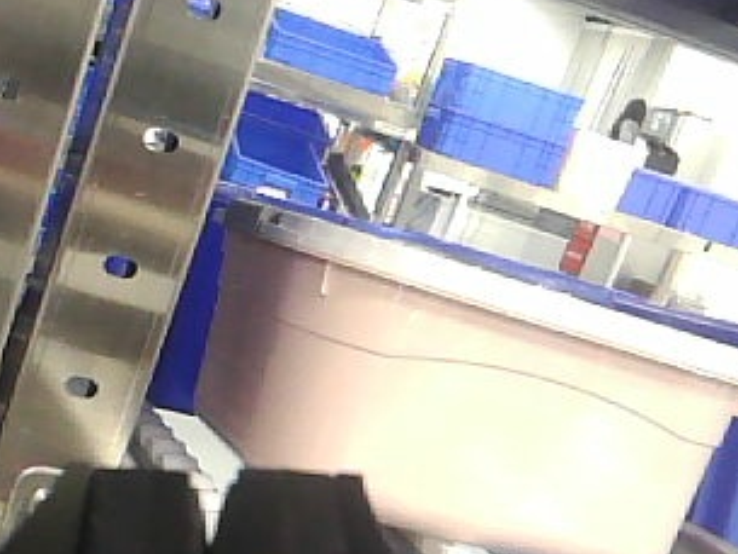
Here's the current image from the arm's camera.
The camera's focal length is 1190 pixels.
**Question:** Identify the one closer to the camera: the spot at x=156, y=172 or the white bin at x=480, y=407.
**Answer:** The spot at x=156, y=172.

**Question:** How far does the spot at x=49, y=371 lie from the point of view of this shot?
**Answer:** 437 millimetres.

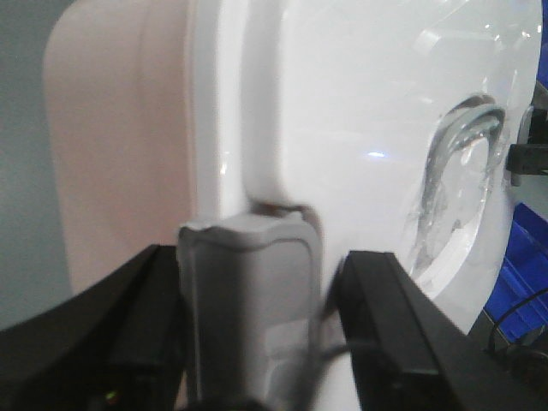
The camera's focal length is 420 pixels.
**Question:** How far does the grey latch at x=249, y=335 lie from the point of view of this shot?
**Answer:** 94 millimetres.

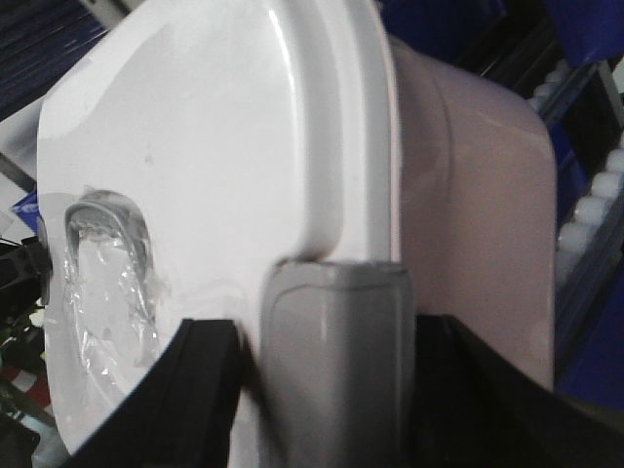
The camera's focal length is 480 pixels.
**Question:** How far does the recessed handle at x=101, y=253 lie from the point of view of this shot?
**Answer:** 185 millimetres.

